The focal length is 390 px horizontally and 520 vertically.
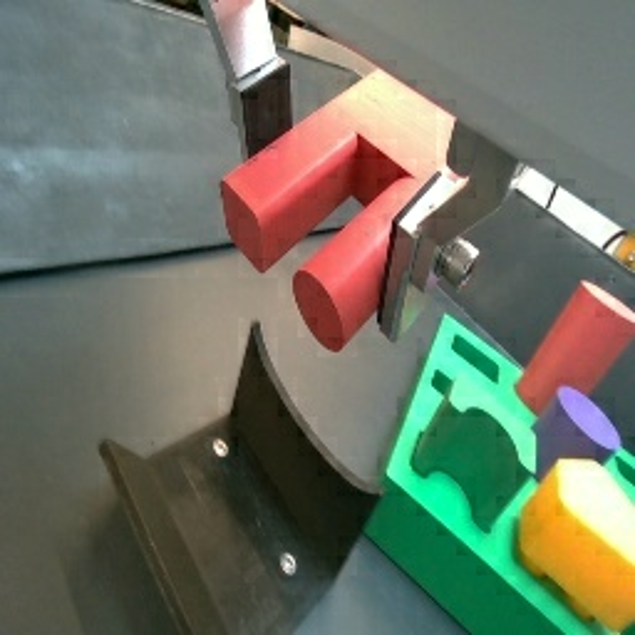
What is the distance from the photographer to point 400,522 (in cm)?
26.6

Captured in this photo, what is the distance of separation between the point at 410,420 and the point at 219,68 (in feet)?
1.282

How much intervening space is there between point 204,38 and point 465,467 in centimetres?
45.5

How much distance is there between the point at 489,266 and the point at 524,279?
49 mm

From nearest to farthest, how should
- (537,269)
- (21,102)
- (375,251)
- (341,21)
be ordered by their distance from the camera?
(341,21), (375,251), (21,102), (537,269)

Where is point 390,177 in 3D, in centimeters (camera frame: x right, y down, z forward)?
(3.0, -4.0, 14.6)

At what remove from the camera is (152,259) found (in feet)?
1.305

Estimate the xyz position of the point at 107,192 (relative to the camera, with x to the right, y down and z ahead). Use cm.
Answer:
(-19.3, -9.0, 36.7)

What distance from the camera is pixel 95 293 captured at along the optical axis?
1.111 feet

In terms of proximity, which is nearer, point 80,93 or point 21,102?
point 21,102

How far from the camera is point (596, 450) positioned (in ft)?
0.932

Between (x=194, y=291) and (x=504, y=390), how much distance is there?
320 mm

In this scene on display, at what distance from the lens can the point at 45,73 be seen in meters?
0.343

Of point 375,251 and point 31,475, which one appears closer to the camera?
point 375,251

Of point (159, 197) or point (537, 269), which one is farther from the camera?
point (537, 269)

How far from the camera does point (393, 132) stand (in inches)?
5.90

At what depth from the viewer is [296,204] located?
14.0 cm

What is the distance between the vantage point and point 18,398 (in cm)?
25.5

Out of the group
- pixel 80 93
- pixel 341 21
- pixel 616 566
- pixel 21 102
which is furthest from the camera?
pixel 80 93

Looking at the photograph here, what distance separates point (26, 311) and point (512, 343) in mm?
574

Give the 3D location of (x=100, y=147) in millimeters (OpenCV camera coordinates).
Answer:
(-201, -122, 367)

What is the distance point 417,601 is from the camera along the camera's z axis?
0.876 ft

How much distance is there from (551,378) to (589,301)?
62 millimetres
